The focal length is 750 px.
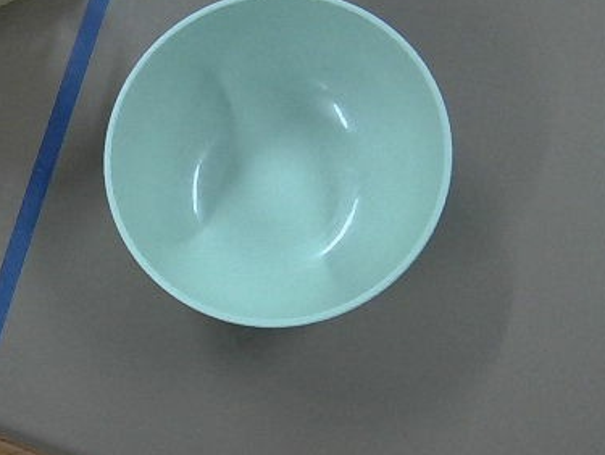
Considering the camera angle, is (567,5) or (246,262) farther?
(567,5)

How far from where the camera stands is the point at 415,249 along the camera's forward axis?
0.930ft

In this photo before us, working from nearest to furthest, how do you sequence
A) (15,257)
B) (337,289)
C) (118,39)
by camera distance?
1. (337,289)
2. (15,257)
3. (118,39)

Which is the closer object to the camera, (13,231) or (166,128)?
(166,128)

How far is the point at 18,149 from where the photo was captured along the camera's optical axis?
1.171 feet

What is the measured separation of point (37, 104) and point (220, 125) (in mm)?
95

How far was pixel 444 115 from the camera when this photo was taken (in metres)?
0.29

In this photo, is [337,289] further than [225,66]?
No

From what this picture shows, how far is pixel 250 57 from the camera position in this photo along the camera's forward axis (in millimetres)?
328

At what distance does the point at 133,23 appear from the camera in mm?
369

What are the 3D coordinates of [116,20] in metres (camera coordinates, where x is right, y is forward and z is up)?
(-0.091, 0.370, 0.101)

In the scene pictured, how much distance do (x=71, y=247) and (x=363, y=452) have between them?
0.16 m

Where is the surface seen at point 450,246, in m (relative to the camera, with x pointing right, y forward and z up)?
(0.066, 0.342, -0.009)

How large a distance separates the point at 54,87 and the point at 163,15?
64 mm

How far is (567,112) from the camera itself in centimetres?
35.5

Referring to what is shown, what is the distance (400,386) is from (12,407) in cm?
17.7

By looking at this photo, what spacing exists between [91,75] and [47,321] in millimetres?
121

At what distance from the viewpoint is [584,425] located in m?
0.32

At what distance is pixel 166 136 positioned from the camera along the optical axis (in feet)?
1.06

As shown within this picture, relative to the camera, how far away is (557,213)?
0.34 m

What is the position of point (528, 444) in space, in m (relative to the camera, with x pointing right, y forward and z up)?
(0.096, 0.323, -0.092)

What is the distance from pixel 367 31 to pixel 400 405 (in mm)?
157

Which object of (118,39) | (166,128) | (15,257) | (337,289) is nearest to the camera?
(337,289)
